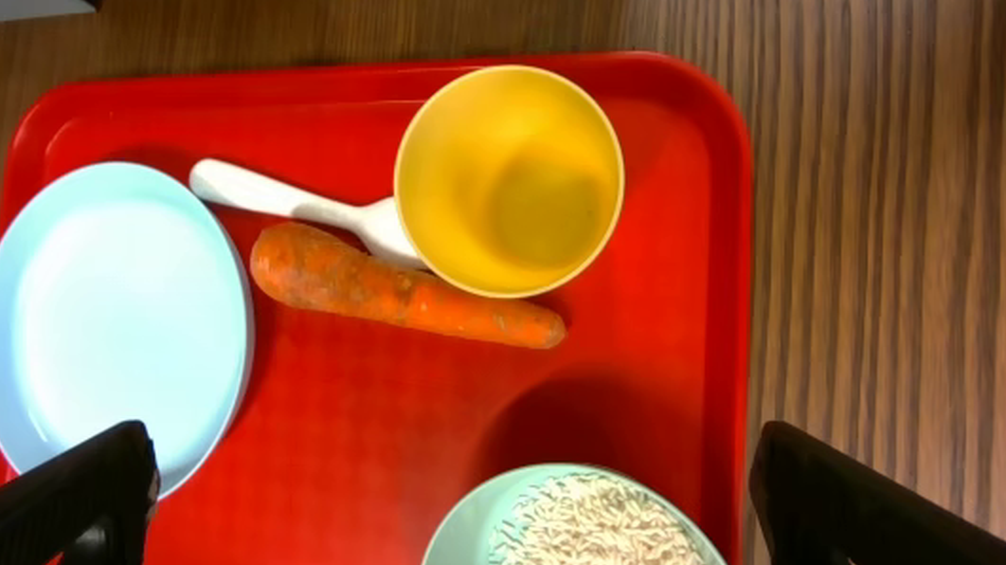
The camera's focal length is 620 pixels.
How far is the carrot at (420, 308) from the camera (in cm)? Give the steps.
Real span ≈ 13.4 cm
Edge pixels: (252, 249), (535, 348)
Apparent span = √((535 − 252)² + (348 − 249)²) = 300 px
Distance from the camera = focal length × real span / apparent span = 620 × 13.4 / 300 = 27.7 cm
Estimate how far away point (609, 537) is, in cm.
24.7
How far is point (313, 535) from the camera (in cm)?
30.0
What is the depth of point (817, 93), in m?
0.252
